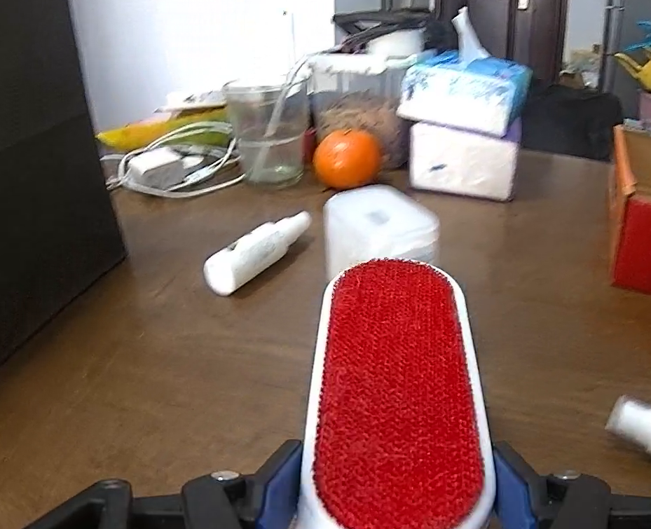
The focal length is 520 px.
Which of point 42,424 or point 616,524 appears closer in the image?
point 616,524

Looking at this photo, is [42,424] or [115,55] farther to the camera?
[115,55]

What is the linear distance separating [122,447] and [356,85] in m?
0.415

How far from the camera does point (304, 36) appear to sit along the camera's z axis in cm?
267.7

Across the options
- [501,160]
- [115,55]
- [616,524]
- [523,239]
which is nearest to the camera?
[616,524]

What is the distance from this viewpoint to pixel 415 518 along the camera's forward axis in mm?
109

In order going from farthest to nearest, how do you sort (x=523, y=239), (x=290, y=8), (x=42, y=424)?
(x=290, y=8) → (x=523, y=239) → (x=42, y=424)

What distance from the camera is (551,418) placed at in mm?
243

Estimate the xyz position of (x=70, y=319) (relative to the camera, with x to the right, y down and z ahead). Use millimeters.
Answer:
(-190, 36, 354)

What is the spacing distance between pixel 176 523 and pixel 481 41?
4.932 meters

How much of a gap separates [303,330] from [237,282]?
0.215 ft

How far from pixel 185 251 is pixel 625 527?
15.56 inches

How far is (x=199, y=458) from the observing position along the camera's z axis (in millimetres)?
239

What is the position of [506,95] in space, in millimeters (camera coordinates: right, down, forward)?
(157, -155, 434)

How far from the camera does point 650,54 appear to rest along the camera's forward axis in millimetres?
2200

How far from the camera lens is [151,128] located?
64.8cm

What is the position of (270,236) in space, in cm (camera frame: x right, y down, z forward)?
(-4.1, -2.1, 38.4)

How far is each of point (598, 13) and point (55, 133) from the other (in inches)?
185.49

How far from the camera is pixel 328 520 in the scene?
0.363 ft

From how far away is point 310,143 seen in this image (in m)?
0.579

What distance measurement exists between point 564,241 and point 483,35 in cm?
456.6

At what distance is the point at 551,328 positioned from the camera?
308mm

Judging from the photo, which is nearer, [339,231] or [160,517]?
[160,517]
